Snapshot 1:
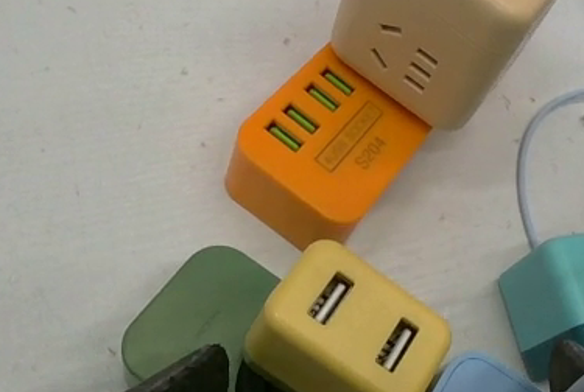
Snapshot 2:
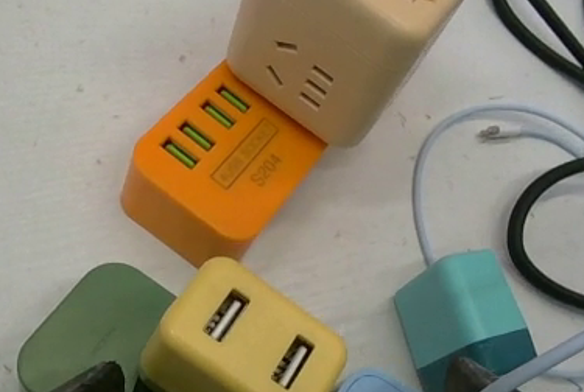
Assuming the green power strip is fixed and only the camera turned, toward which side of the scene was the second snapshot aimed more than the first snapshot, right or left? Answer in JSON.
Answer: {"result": "right"}
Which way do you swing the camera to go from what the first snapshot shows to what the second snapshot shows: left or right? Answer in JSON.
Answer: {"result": "right"}
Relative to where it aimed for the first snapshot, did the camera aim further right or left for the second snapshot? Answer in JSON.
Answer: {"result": "right"}
